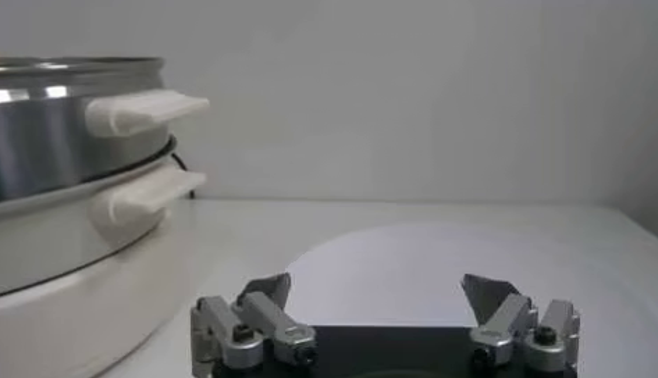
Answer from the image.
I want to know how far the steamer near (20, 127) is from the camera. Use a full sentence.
The steamer near (20, 127) appears at a camera distance of 26.5 cm.
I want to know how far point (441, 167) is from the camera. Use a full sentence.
Point (441, 167) appears at a camera distance of 64.4 cm.
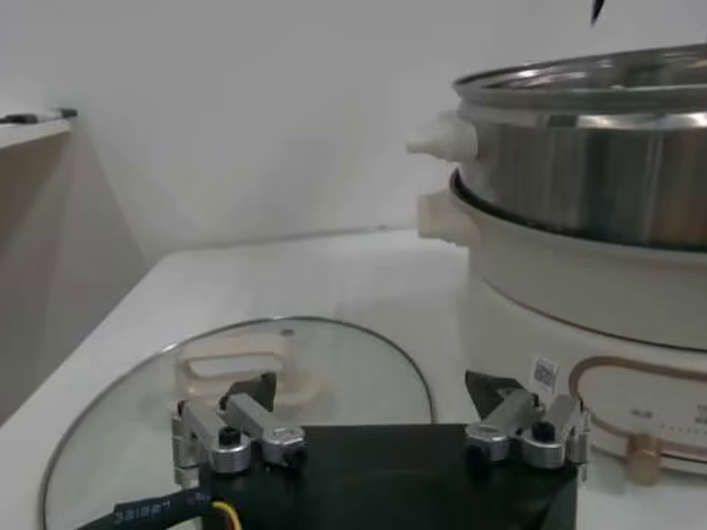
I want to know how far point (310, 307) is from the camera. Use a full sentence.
Point (310, 307) appears at a camera distance of 51.6 cm.
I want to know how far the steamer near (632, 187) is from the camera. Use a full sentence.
The steamer near (632, 187) appears at a camera distance of 21.9 cm.
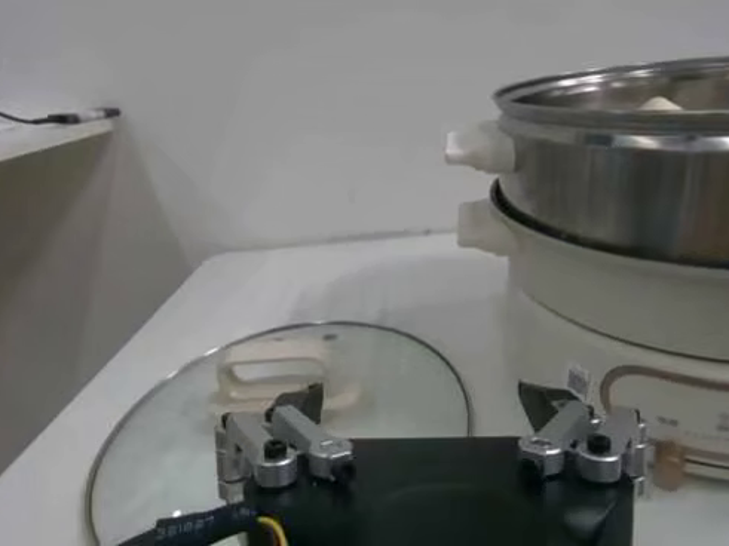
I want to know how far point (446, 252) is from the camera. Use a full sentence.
Point (446, 252) appears at a camera distance of 64.8 cm.
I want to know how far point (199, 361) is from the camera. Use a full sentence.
Point (199, 361) appears at a camera distance of 48.2 cm.
